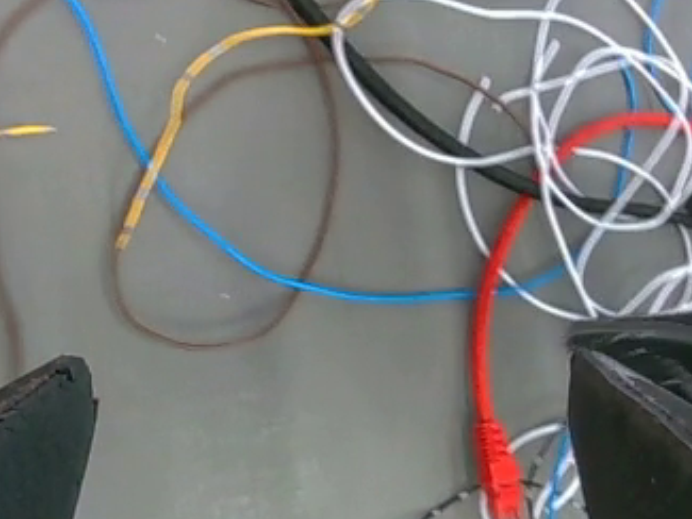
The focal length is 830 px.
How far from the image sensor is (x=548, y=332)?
1.112 ft

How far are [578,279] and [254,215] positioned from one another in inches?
5.61

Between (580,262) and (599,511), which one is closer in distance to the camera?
(599,511)

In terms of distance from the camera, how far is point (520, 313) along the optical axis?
333 mm

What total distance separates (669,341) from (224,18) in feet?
0.579

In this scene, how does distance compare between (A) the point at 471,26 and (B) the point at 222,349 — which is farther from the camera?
(A) the point at 471,26

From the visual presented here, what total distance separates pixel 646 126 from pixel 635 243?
2.15 inches

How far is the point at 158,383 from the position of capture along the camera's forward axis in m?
0.263

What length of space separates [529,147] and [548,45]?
0.048 m

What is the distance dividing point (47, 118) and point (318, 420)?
0.133m

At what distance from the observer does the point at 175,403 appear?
26.5 centimetres

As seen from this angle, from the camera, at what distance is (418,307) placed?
31.1cm

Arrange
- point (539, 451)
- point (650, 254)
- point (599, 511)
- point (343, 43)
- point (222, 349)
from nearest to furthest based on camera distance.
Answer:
point (599, 511) < point (222, 349) < point (343, 43) < point (539, 451) < point (650, 254)

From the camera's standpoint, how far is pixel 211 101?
11.04 inches

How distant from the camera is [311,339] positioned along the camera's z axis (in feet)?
0.951

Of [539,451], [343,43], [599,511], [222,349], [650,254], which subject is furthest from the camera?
[650,254]

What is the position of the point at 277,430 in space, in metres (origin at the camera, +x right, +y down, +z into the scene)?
(-0.023, 0.058, 0.281)

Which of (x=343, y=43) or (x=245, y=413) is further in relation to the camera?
(x=343, y=43)

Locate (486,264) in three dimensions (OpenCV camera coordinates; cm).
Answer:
(5.5, 0.2, 32.7)

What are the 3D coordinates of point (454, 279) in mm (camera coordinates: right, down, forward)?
(41, 8, 320)

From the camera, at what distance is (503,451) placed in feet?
1.020

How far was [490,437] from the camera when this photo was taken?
31.0cm
